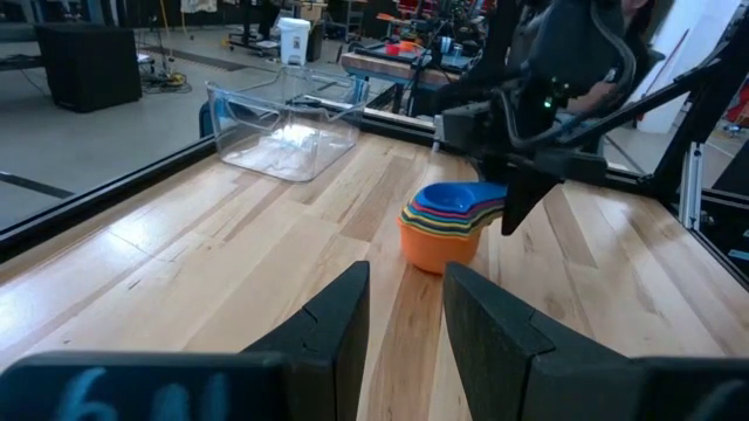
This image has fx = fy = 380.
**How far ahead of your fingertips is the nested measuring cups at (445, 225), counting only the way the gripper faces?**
22.8 cm

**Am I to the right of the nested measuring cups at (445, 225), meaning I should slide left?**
no

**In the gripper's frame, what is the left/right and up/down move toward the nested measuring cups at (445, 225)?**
right: 5.2 cm and down: 7.4 cm

